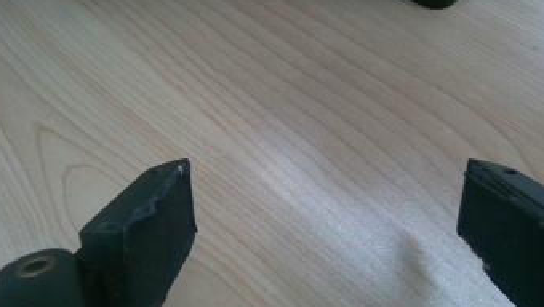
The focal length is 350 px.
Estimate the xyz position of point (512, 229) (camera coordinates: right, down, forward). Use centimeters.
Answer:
(5.1, 1.6, 7.0)

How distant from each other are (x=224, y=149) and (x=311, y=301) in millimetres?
69

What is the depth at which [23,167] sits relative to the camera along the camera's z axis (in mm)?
154

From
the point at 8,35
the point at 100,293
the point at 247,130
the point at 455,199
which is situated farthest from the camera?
the point at 8,35

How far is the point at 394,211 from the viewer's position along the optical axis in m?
0.128

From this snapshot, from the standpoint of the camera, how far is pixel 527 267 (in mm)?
67

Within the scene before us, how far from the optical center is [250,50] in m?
0.172

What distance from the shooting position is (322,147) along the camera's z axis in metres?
0.143

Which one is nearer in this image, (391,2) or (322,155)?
(322,155)

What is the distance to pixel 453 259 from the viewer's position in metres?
0.117

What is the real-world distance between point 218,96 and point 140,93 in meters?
0.037

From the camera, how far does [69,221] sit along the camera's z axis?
140mm

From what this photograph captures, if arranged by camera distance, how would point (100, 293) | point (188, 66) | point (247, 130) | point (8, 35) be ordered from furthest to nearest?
point (8, 35) → point (188, 66) → point (247, 130) → point (100, 293)

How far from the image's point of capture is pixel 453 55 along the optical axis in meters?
0.159

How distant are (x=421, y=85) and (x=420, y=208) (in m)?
0.059

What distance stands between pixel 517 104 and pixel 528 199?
0.098 meters

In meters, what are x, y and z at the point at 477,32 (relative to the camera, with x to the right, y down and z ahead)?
(0.101, -0.059, 0.164)

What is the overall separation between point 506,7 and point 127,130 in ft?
0.640

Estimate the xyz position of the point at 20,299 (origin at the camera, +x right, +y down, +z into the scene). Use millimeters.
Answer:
(-39, 23, 56)

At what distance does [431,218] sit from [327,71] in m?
0.080

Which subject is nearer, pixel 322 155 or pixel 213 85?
pixel 322 155

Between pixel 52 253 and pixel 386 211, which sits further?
pixel 386 211

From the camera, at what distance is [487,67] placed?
0.154 meters
